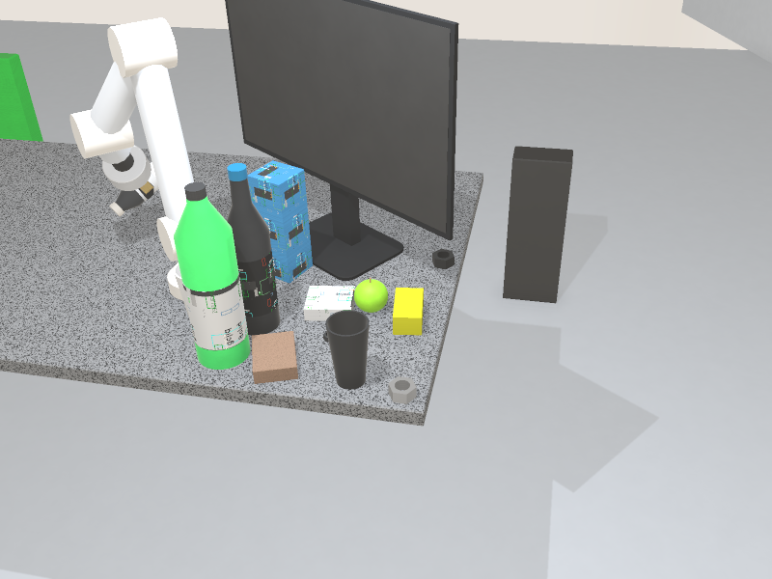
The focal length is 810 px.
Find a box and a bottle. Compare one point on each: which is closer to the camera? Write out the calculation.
Box: at (284, 216), depth ≈ 144.7 cm
Bottle: at (211, 282), depth ≈ 122.5 cm
Depths: 122.5 < 144.7
Closer to the camera: bottle
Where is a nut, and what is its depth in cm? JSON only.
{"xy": [443, 259], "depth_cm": 154.4}
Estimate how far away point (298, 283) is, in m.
1.524
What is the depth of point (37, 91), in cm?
497.2
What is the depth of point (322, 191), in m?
1.830
